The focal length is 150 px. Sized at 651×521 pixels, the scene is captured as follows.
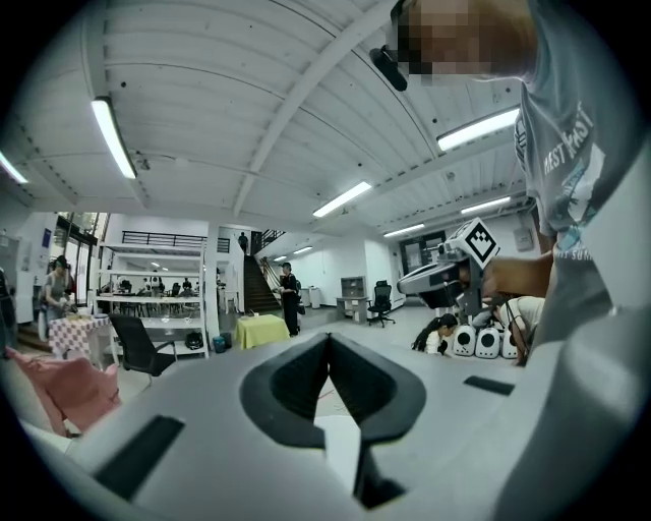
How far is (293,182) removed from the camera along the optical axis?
2.265 m

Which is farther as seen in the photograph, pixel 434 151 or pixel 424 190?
pixel 424 190

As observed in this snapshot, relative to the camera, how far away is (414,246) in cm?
494.5

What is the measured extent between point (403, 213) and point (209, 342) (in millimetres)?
5210

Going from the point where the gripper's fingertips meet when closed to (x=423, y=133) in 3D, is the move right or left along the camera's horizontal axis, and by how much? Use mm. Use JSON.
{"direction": "right", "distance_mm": 1138}

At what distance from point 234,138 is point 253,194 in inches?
47.71

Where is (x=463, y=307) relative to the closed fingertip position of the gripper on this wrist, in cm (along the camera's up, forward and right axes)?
(-3.5, 10.4, 23.4)

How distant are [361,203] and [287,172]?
147.3 cm

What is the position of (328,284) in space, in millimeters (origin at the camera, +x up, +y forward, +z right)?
(-882, 5108, 1)

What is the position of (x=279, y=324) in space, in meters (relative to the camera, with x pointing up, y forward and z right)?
(-0.992, 2.143, -0.733)

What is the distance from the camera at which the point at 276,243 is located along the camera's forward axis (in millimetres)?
5105

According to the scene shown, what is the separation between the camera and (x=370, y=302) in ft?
12.743

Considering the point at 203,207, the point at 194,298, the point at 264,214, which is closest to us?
the point at 194,298

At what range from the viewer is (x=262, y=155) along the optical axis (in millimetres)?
1468

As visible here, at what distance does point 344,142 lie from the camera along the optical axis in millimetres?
1578

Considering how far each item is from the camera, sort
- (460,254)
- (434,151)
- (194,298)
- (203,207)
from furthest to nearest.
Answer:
(203,207)
(194,298)
(434,151)
(460,254)

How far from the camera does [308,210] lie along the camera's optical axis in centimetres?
330.6

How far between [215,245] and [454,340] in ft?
14.120

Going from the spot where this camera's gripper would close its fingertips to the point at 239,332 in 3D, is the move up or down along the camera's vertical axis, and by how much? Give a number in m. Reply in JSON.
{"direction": "down", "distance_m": 1.101}

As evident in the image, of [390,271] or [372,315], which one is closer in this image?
[372,315]

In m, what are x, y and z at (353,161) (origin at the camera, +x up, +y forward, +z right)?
(1.347, 1.903, 0.352)

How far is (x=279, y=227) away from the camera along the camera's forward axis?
141.41 inches

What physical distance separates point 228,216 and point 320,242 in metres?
3.209

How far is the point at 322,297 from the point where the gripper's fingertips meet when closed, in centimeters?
530.8

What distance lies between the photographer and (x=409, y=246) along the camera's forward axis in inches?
199.27

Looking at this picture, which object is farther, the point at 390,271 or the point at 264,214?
the point at 390,271

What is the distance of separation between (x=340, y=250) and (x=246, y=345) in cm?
366.4
